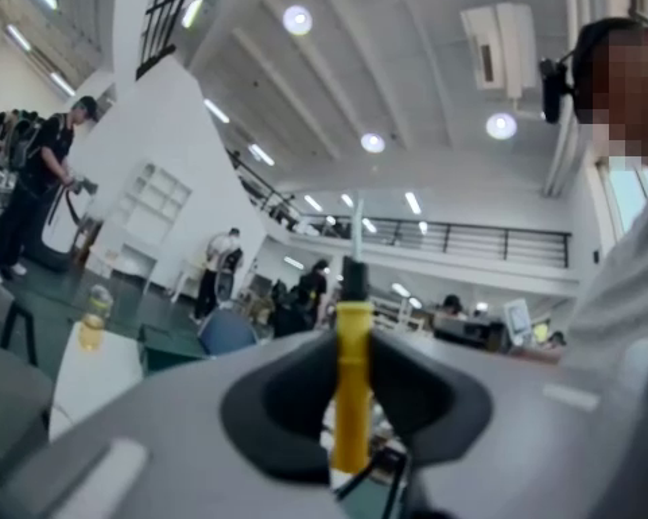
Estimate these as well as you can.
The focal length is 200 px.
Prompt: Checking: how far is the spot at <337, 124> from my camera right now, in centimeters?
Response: 564.5 centimeters.

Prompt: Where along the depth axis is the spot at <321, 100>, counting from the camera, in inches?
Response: 195.3 inches.

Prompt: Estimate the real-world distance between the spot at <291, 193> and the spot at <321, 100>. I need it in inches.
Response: 163.2 inches.

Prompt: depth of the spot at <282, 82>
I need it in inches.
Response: 183.0 inches.

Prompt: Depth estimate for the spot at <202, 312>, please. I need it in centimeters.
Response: 311.0 centimeters.

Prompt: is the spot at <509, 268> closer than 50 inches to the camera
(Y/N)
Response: N.

